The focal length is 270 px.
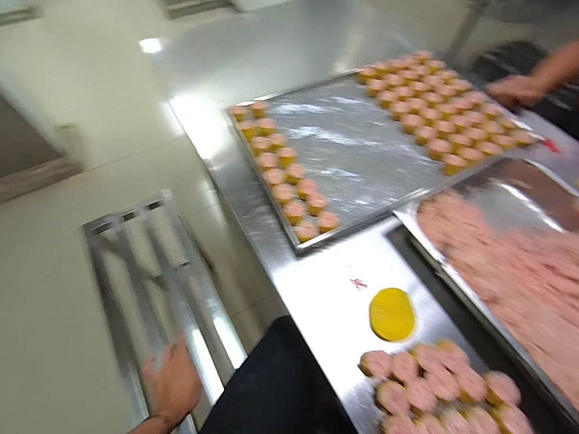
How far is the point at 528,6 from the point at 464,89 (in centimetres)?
123.8

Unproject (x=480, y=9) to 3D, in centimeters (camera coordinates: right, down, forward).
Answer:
(109.1, -118.6, 153.8)

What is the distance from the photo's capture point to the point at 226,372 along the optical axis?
0.593 meters

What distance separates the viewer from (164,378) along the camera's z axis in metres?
0.563

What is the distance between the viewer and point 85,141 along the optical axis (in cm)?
184.3

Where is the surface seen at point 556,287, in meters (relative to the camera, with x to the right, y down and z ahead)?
(0.440, 0.116, 0.451)

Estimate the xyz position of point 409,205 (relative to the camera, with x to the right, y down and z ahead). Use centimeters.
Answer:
(21.7, -2.2, 49.4)

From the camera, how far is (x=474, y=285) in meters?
0.439

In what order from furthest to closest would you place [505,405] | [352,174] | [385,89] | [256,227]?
[385,89], [352,174], [256,227], [505,405]

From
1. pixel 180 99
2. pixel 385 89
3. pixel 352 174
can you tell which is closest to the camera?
pixel 352 174

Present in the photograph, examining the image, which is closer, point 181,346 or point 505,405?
point 505,405

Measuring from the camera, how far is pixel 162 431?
45.1 centimetres

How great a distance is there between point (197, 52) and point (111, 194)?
1.261 m

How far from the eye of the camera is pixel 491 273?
444 millimetres

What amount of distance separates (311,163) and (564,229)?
0.499m

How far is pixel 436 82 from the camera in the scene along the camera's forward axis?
708mm

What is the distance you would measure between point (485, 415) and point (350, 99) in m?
0.687

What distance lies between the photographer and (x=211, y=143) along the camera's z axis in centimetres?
223.2

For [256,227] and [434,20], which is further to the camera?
[434,20]

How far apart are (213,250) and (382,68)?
1.165m

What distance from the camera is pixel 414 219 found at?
479 millimetres

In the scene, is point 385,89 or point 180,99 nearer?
point 385,89

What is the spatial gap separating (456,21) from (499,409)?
2.130 meters
